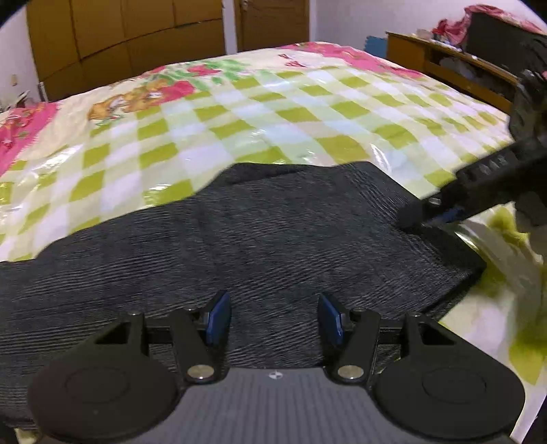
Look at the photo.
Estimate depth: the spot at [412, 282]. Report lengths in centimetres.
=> About 16.8 centimetres.
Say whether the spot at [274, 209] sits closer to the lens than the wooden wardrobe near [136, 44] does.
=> Yes.
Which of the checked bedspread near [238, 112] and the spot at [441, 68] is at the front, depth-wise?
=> The checked bedspread near [238, 112].
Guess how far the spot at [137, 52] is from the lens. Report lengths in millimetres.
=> About 1447 millimetres.
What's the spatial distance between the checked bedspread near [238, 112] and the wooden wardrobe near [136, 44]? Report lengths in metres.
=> About 1.972 metres.
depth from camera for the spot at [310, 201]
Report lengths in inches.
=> About 9.0 inches.
